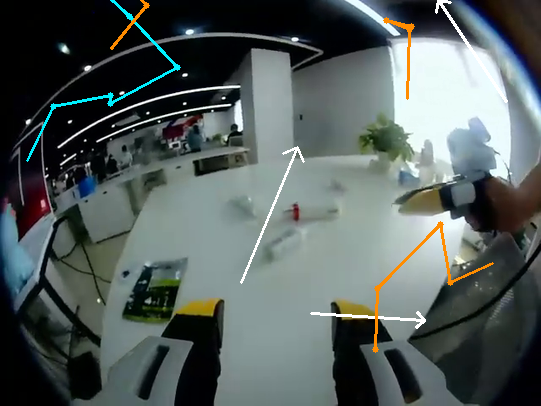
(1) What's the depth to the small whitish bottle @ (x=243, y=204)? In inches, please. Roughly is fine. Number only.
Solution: 22
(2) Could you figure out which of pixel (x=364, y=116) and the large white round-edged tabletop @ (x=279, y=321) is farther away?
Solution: pixel (x=364, y=116)
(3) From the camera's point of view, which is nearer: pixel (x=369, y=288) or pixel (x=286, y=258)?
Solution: pixel (x=369, y=288)
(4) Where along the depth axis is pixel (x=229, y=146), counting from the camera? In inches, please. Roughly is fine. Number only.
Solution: 131
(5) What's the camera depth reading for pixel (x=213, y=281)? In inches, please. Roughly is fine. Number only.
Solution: 11
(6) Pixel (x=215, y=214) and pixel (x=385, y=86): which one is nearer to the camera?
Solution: pixel (x=215, y=214)
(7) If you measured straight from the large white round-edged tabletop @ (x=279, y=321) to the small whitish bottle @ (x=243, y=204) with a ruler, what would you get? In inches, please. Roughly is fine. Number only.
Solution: 16
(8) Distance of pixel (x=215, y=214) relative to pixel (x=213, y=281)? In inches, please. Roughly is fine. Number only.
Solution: 11
